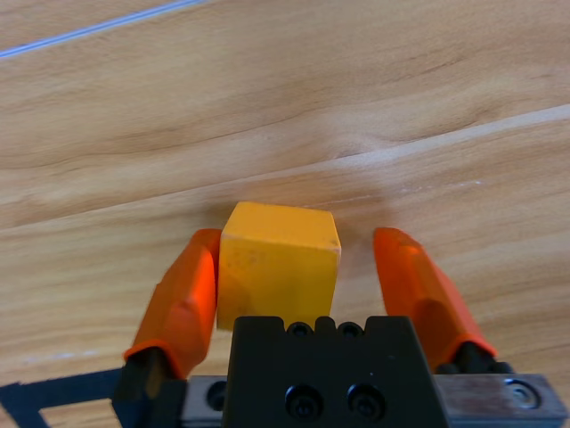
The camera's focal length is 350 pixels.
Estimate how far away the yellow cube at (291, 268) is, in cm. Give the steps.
True size ≈ 3.9 cm
Endpoints: (219, 265), (336, 270)
Apparent size = √((336 − 219)² + (270 − 265)²) = 117 px
Distance from the camera = focal length × true size ÷ apparent size = 350 × 3.9 ÷ 117 = 11.7 cm
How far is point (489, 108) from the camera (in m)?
0.132
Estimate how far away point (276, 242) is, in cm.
11.4
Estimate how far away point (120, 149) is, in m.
0.144
